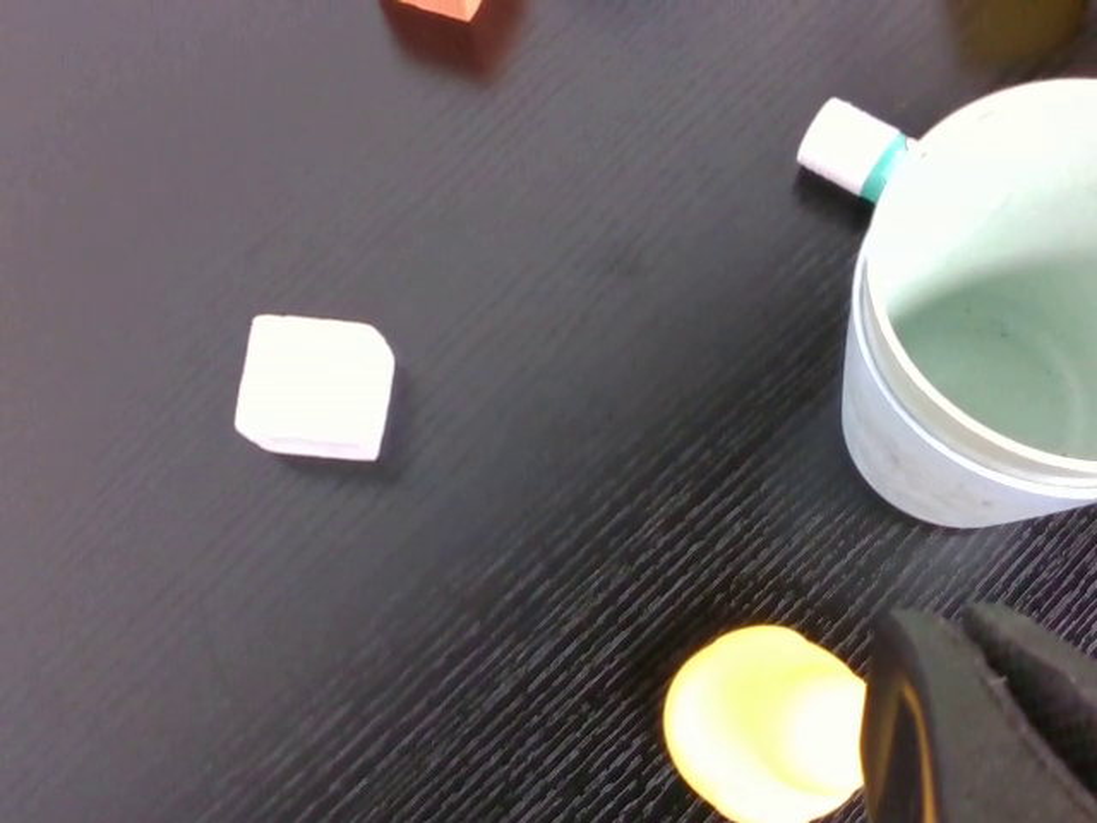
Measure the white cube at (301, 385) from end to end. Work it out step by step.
Physical size ≈ 4.2 cm
Edges: (242, 378), (390, 397)
Size in pixels = √((390 - 242)² + (397 - 378)²) = 149 px
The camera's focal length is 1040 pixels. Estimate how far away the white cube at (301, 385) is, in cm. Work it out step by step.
Depth = focal length × physical size / size in pixels = 1040 × 4.2 / 149 = 29.3 cm
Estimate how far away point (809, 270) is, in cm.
31.6
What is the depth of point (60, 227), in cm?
36.1
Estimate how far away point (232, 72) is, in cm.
37.2
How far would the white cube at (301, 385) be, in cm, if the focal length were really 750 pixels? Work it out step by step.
Depth = focal length × physical size / size in pixels = 750 × 4.2 / 149 = 21.1 cm
